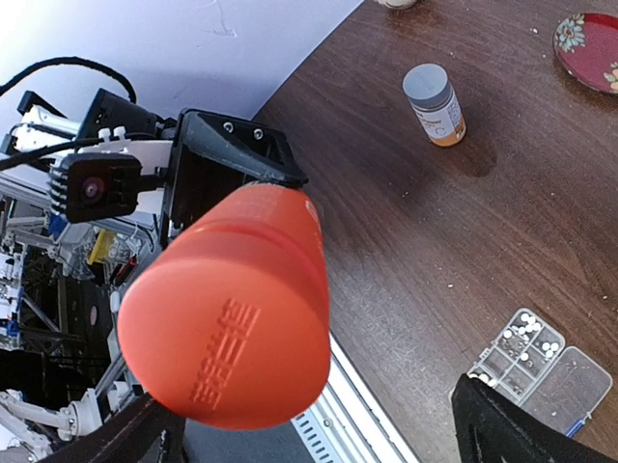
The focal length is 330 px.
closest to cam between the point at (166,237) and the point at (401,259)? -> The point at (166,237)
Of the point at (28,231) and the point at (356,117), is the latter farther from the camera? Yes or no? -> No
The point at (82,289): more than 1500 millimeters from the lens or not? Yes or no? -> Yes
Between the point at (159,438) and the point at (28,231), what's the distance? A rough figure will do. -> About 1350 millimeters
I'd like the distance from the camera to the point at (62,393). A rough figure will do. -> About 2070 millimeters
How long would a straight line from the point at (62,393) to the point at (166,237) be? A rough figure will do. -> About 3197 millimeters
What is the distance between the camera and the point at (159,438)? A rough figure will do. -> About 71 millimeters
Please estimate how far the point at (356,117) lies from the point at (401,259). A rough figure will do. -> About 240 millimeters
